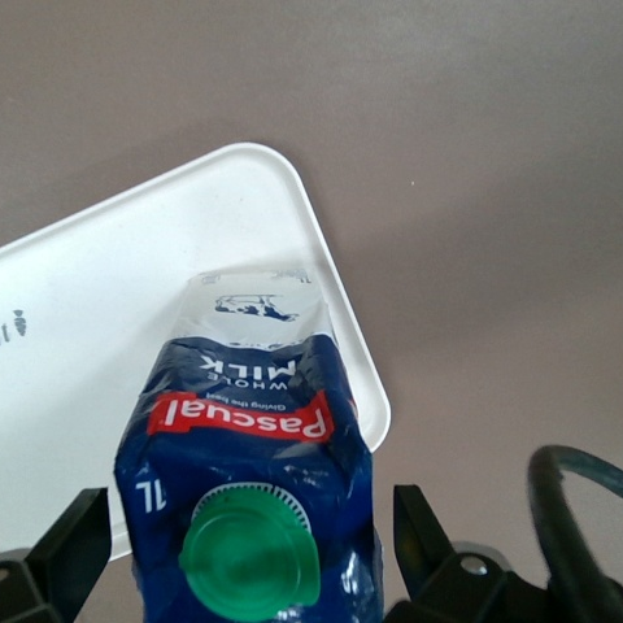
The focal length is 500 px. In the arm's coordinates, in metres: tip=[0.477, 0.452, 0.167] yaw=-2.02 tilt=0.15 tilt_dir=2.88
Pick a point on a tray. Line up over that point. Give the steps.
Tray: at (62, 391)
Going straight down, the gripper lands at: (251, 496)
Error right in the picture ≈ -0.120 m
Error up in the picture ≈ -0.026 m, after correcting for the viewing angle (in raw pixels, the point is above the landing spot)
Picture right, in the arm's axes = (cos(yaw), sin(yaw)) = (cos(-2.02), sin(-2.02)) = (-0.434, -0.901)
Picture up, in the arm's axes = (-sin(yaw), cos(yaw)) = (0.901, -0.434)
Move = error right × picture right + error up × picture up = -0.120 × (-0.434, -0.901) + (-0.026) × (0.901, -0.434) = (0.029, 0.119) m
Target = tip + move = (0.477, 0.452) + (0.029, 0.119) = (0.506, 0.571) m
Length of the move = √(0.029² + 0.119²) = 0.122 m
Already lined up (within 0.02 m)? 0.122 ≥ 0.02, so no
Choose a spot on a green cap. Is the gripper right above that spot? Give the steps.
Green cap: at (249, 560)
Going straight down, the gripper lands at: (251, 496)
Error right in the picture ≈ 0.001 m
Error up in the picture ≈ 0.015 m, after correcting for the viewing angle (in raw pixels, the point is below the landing spot)
Picture right, in the arm's axes = (cos(yaw), sin(yaw)) = (cos(-2.02), sin(-2.02)) = (-0.434, -0.901)
Picture up, in the arm's axes = (-sin(yaw), cos(yaw)) = (0.901, -0.434)
Move = error right × picture right + error up × picture up = 0.001 × (-0.434, -0.901) + 0.015 × (0.901, -0.434) = (0.013, -0.007) m
Target = tip + move = (0.477, 0.452) + (0.013, -0.007) = (0.490, 0.445) m
Length of the move = √(0.013² + (-0.007)²) = 0.015 m
Lined up (within 0.02 m)? 0.015 < 0.02, so yes
